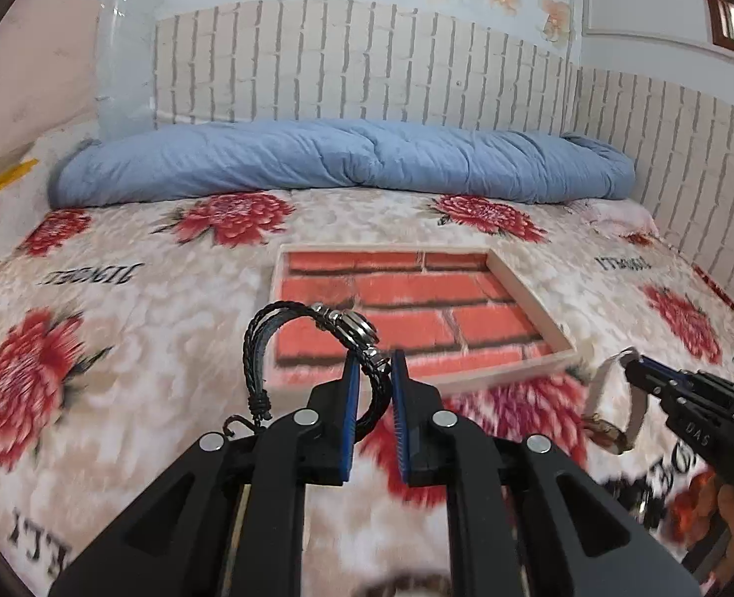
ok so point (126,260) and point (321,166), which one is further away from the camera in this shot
point (321,166)
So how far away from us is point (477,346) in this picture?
13.2 inches
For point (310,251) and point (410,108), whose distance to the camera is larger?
point (410,108)
